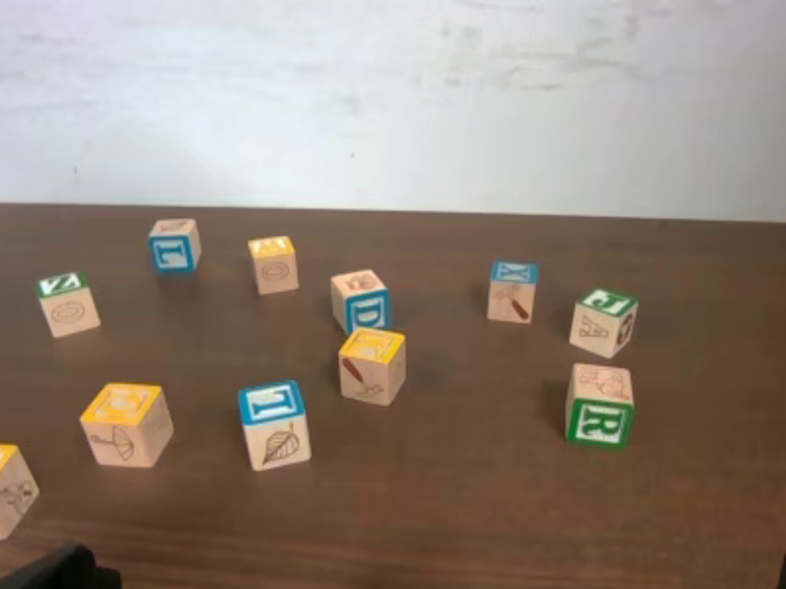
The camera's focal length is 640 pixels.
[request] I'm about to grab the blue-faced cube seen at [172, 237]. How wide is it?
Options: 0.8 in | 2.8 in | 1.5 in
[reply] 1.5 in
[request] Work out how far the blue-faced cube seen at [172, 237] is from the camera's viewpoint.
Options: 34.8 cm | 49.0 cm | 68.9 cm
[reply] 49.0 cm
